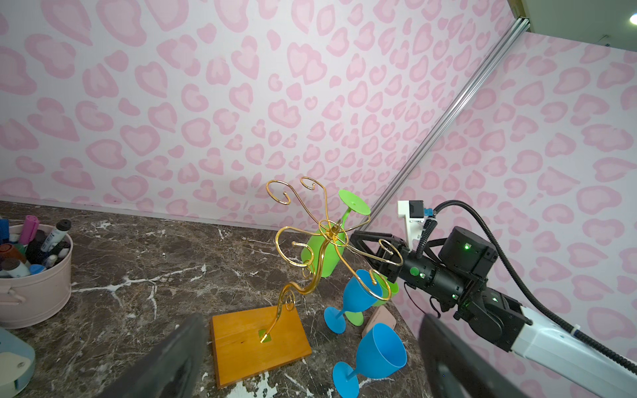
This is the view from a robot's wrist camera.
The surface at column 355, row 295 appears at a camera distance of 57.8 cm.
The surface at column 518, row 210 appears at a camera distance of 68.6 cm.
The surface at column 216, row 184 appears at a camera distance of 66.2 cm.
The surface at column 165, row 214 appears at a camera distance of 63.0 cm.
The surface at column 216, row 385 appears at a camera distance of 40.7 cm.
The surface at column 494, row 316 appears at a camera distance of 34.0 cm.
